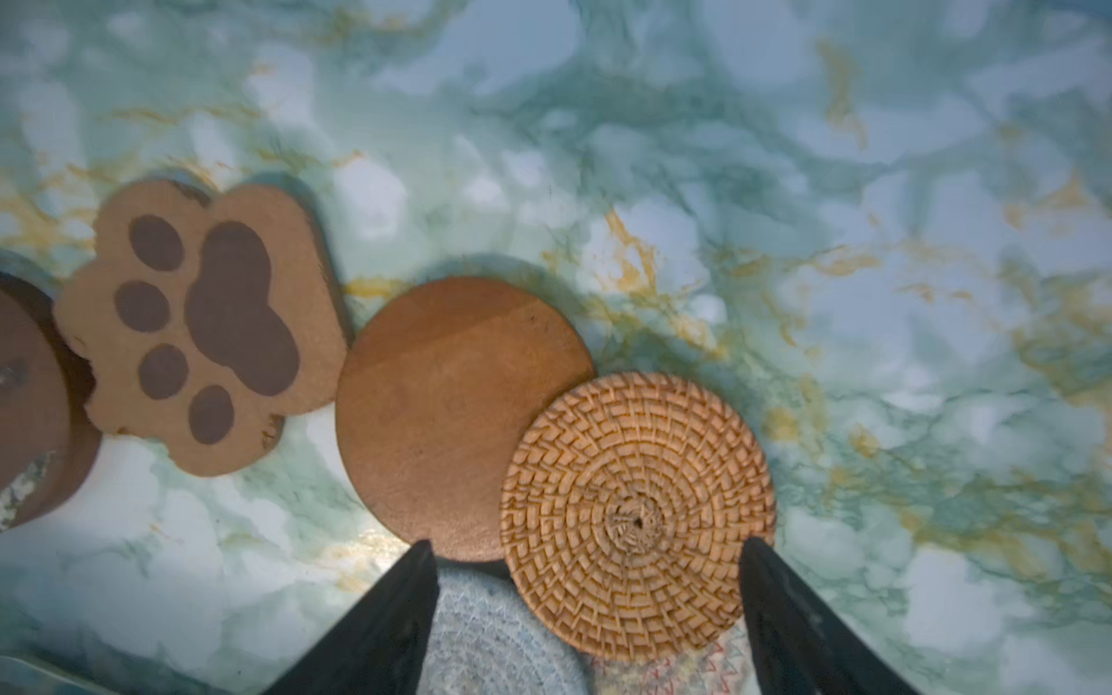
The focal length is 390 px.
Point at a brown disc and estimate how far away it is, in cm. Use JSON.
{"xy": [465, 355], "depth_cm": 15.7}
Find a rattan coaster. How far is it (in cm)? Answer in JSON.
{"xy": [639, 486], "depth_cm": 15.5}
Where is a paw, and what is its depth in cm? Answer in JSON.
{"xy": [198, 314], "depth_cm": 16.6}
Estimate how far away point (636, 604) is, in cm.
15.6
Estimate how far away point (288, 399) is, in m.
0.17
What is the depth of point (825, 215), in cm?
15.8
